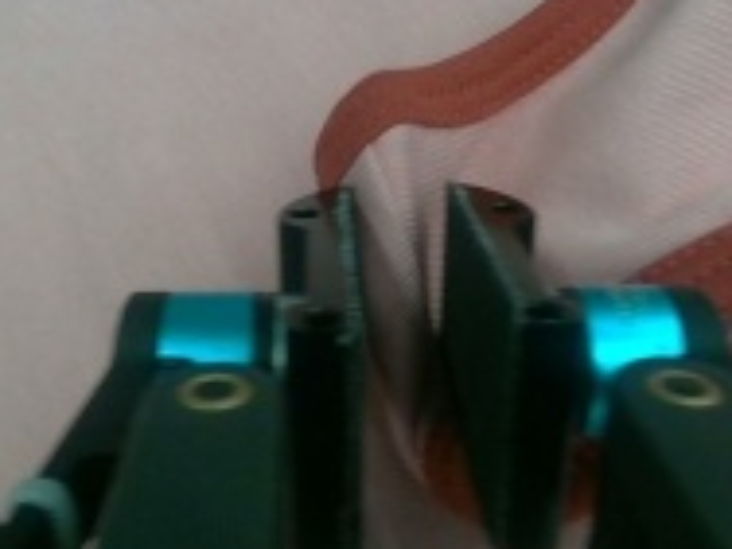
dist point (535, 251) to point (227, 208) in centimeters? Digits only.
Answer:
4.9
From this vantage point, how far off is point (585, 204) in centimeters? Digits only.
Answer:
10.7
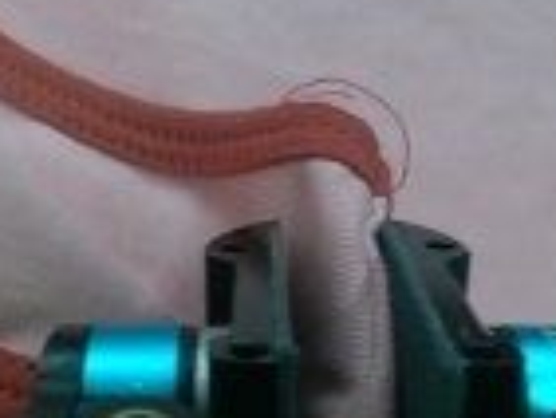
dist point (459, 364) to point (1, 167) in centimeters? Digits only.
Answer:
5.4
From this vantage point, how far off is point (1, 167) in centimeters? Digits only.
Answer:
9.6
